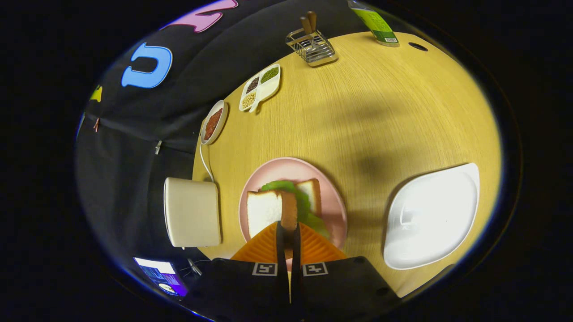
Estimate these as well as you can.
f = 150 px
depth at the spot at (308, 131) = 24.1cm
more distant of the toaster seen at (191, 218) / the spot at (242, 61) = The spot at (242, 61)
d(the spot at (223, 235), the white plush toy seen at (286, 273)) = White plush toy not visible
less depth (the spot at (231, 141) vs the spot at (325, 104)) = The spot at (325, 104)
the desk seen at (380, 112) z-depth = 16.6cm
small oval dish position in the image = (214, 123)
